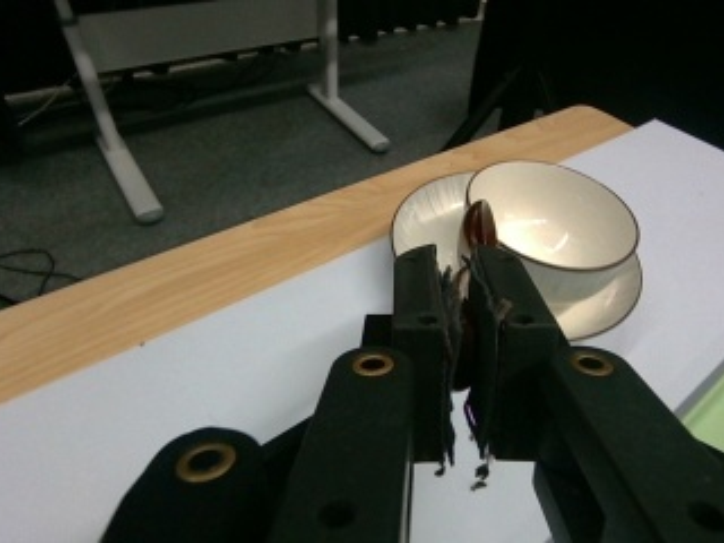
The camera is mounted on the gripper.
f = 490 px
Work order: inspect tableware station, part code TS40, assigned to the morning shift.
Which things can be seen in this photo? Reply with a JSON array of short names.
["black gripper", "cream cup with dark rim", "saucer", "brown spoon-like utensil", "wooden table", "white sheet", "metal stand legs", "dark carpet", "cable"]
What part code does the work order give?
TS40
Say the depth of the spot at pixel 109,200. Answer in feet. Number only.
4.8
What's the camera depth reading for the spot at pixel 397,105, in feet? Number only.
6.3
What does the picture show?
A black gripper reaches over a table covered with a white sheet, holding a brown utensil next to a cream cup on a saucer.
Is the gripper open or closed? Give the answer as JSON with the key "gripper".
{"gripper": "closed"}
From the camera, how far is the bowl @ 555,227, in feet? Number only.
1.1
